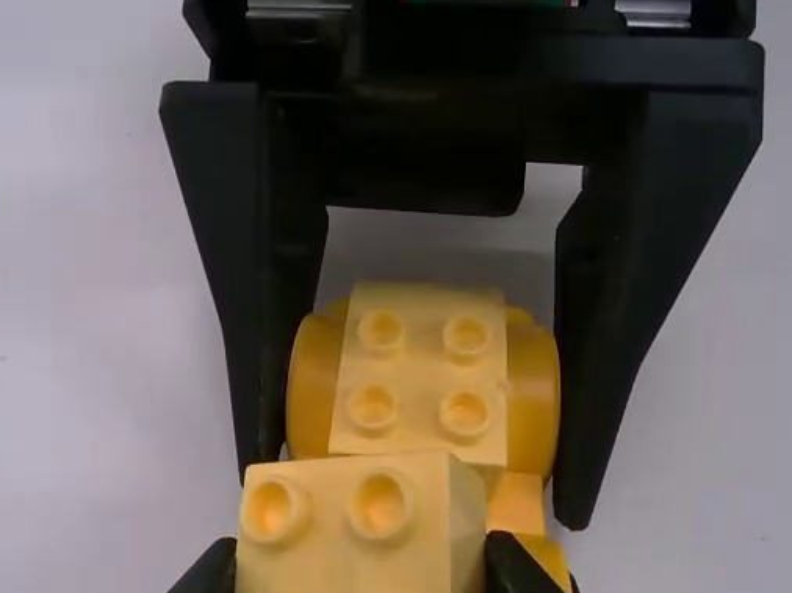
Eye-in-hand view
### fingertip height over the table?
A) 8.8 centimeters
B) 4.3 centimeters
B) 4.3 centimeters

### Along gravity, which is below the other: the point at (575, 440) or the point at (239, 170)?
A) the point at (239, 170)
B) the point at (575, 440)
B) the point at (575, 440)

